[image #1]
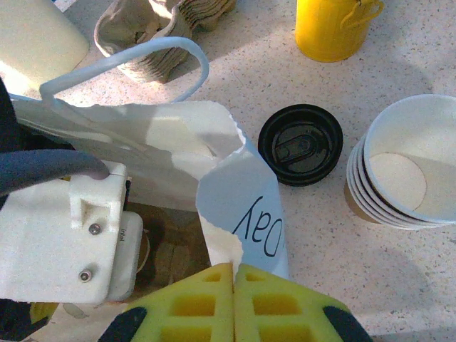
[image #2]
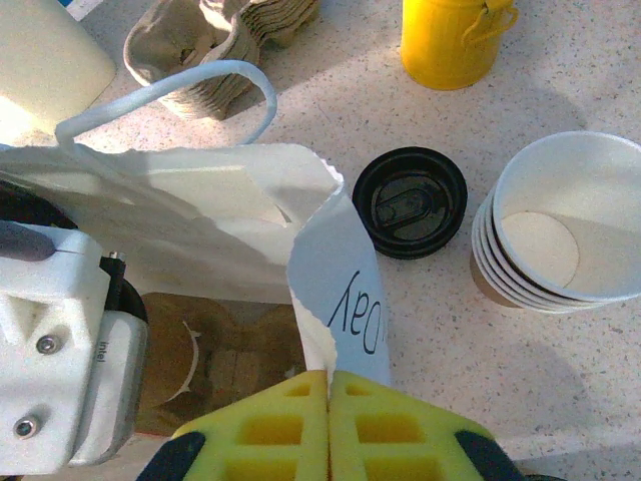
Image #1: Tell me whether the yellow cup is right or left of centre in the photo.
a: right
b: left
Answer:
a
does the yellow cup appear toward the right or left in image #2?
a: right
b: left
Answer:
a
